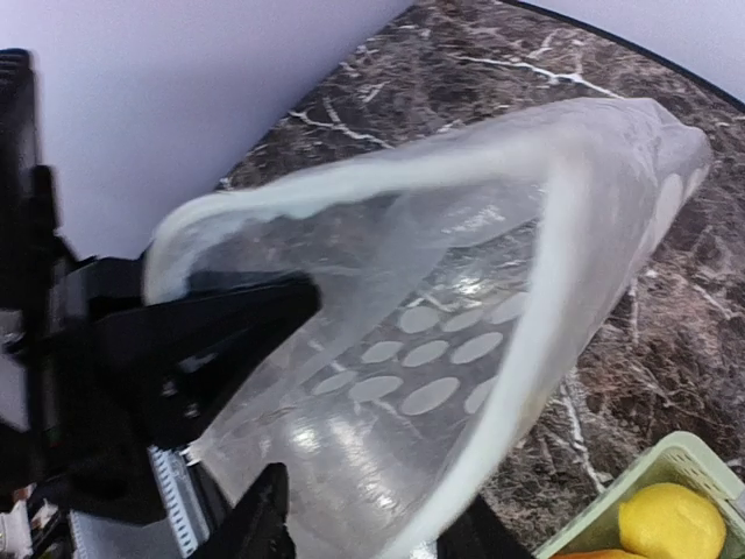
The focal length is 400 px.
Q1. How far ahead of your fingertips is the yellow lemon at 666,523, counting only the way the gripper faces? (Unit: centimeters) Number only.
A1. 2.2

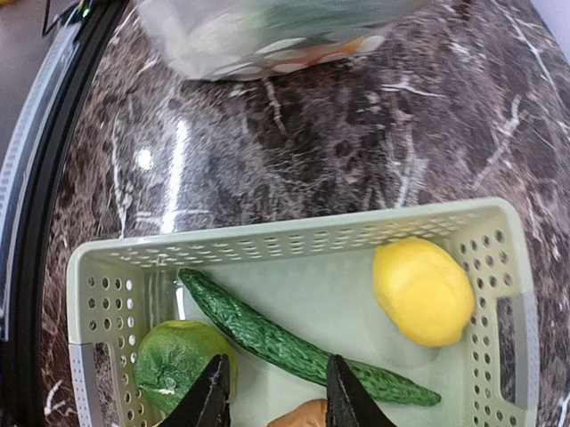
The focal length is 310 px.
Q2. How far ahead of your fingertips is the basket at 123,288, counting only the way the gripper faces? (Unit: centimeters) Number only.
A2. 10.0

